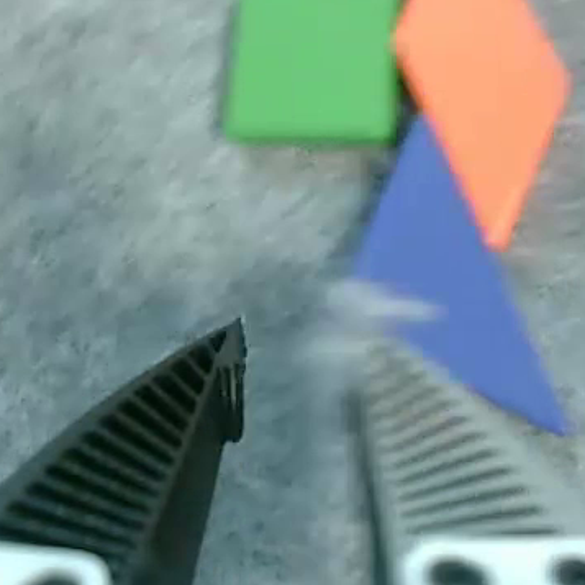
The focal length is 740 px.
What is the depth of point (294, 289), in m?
0.157
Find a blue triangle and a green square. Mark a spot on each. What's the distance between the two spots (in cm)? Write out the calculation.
Blue triangle: at (423, 251), depth ~ 14.0 cm
Green square: at (315, 69), depth ~ 15.6 cm
Offset in the image plane ~ 4.3 cm
Depth offset = 15.6 - 14.0 = 1.6 cm
Straight-line distance = sqrt(offset in the image plane**2 + depth offset**2) = sqrt(4.3**2 + 1.6**2) = 4.6 cm
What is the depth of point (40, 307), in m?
0.179
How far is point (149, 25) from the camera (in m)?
0.185
